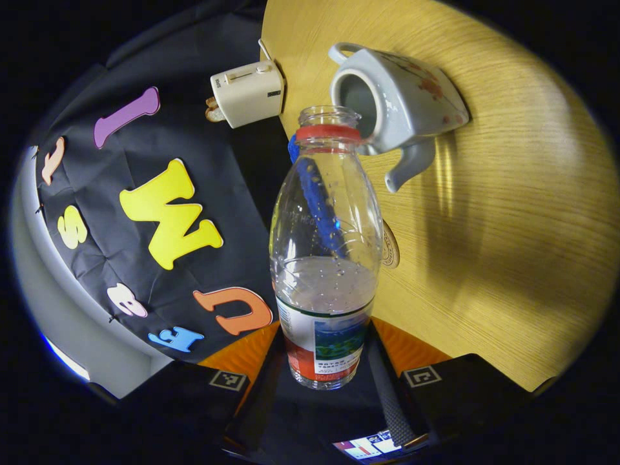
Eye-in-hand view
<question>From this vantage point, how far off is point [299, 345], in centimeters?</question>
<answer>I'd say 10 centimeters.</answer>
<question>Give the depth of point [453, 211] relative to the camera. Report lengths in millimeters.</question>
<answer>Close to 142 millimeters.</answer>
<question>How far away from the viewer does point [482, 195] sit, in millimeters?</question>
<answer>I'd say 107 millimeters.</answer>
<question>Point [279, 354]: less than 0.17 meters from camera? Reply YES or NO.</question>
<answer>YES</answer>
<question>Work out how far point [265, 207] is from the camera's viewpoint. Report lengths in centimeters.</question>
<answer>59 centimeters from the camera.</answer>
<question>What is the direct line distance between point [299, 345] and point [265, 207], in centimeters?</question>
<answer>It comes to 53 centimeters.</answer>
